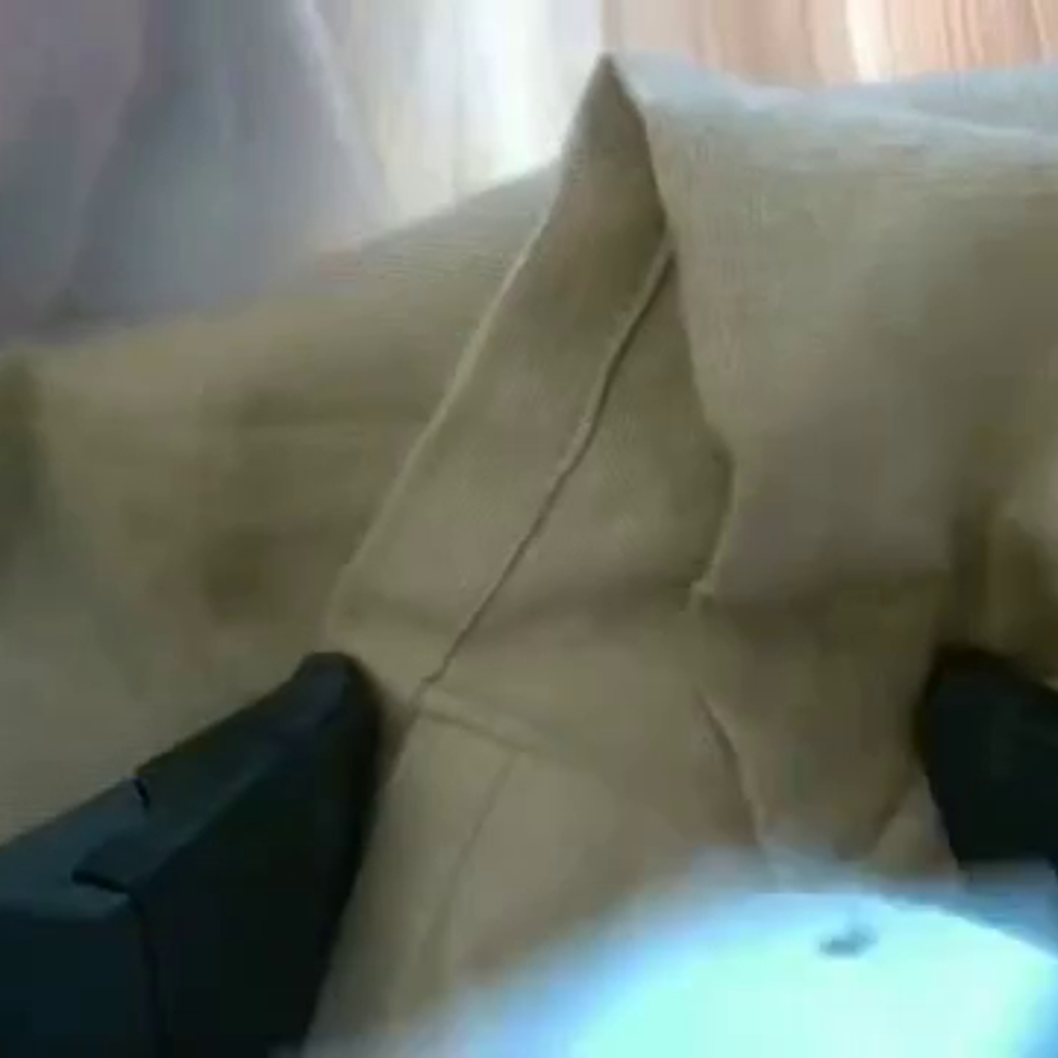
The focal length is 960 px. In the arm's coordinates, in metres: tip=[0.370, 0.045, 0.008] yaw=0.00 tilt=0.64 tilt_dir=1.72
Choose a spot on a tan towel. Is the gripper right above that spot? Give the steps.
Tan towel: at (789, 530)
Spot straight below the gripper: (645, 703)
Error right in the picture: about 0.015 m
Error up in the picture: about 0.014 m
Picture right, in the arm's axes = (cos(yaw), sin(yaw)) = (cos(0.00), sin(0.00)) = (1.000, 0.000)
Picture up, in the arm's axes = (-sin(yaw), cos(yaw)) = (0.000, 1.000)
Move = error right * picture right + error up * picture up = 0.015 * (1.000, 0.000) + 0.014 * (0.000, 1.000) = (0.015, 0.014) m
Goal = tip + move = (0.370, 0.045) + (0.015, 0.014) = (0.385, 0.059) m
Distance to move = sqrt(0.015^2 + 0.014^2) = 0.021 m
Lined up (within 0.02 m)? 0.021 >= 0.02, so no
